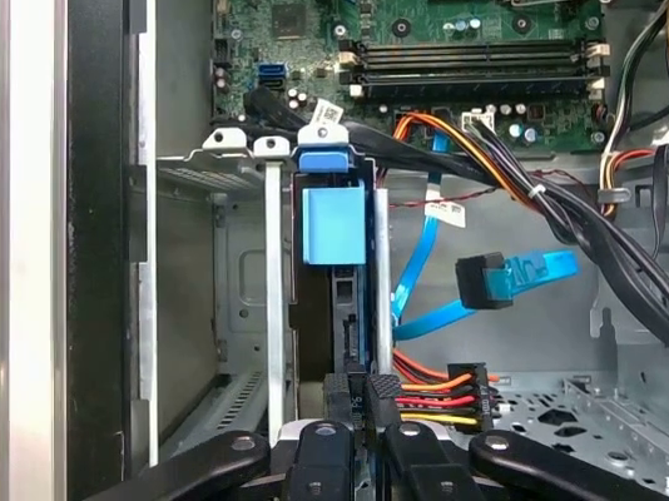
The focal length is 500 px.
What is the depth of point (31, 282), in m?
0.338
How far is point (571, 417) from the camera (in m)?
0.267
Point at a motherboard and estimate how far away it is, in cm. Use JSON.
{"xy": [372, 6], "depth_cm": 31.5}
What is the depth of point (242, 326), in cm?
32.2
